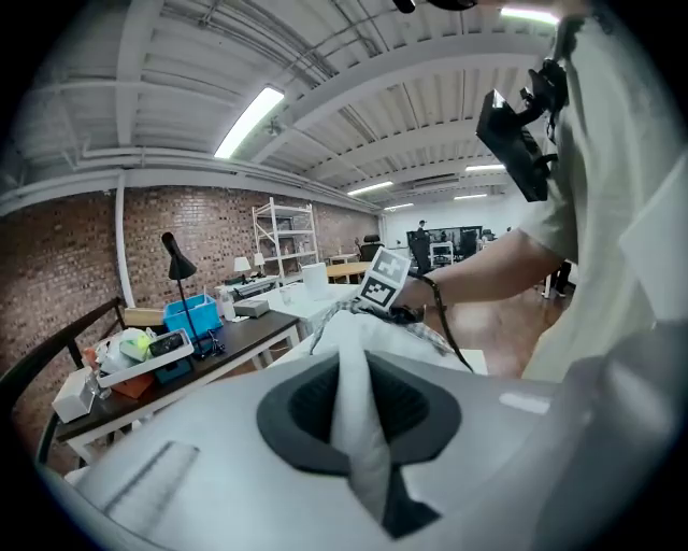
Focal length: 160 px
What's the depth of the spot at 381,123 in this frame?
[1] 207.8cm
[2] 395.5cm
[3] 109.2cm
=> 1
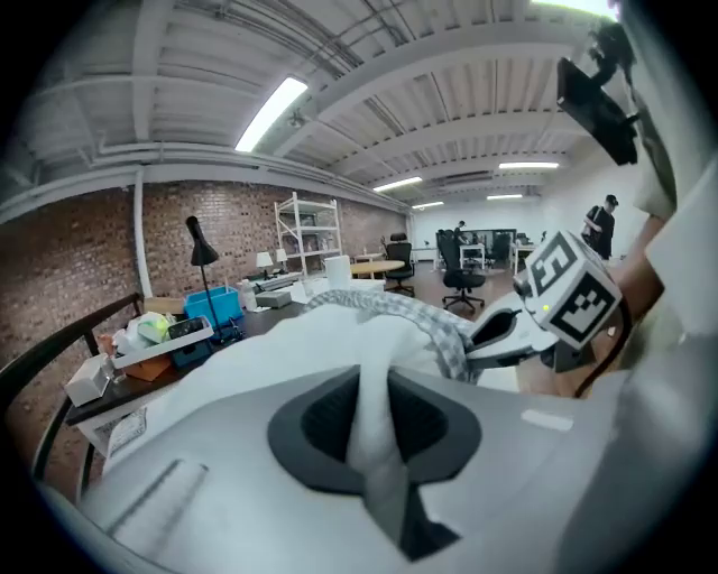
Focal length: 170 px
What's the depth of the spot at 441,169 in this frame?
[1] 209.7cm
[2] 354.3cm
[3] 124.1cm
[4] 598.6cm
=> 2
